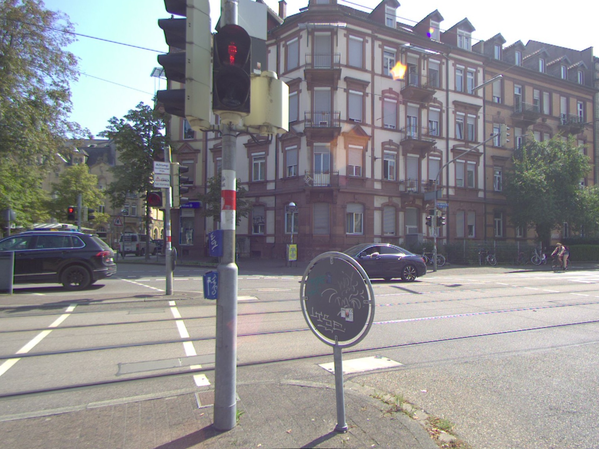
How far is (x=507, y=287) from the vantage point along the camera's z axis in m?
12.0

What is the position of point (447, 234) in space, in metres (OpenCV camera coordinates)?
(11.32, 0.73, 27.72)

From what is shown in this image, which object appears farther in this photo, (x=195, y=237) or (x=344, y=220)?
(x=195, y=237)

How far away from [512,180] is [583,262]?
678cm

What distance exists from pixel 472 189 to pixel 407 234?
8.22 meters

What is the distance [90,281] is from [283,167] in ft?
54.2

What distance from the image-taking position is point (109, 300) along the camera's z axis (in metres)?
9.22

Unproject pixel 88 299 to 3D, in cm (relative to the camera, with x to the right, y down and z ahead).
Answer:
(-523, 178, 936)

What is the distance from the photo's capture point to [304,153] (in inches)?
959

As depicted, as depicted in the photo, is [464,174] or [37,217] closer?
[464,174]

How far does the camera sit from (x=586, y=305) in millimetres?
8608

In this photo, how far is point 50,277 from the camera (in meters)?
10.5

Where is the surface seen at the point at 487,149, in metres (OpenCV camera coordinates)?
(15.50, -5.95, 29.82)

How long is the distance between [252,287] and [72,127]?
1530 centimetres

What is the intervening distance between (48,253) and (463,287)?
41.2ft

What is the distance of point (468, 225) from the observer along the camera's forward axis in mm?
29942

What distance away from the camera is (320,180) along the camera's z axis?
24.4 m

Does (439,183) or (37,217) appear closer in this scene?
(439,183)

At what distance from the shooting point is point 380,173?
2857cm

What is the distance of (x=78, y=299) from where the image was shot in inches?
366

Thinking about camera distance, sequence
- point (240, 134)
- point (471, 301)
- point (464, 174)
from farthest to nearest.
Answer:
1. point (464, 174)
2. point (471, 301)
3. point (240, 134)

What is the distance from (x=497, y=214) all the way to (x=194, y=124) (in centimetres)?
3298

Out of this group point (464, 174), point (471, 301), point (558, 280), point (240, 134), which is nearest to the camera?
point (240, 134)
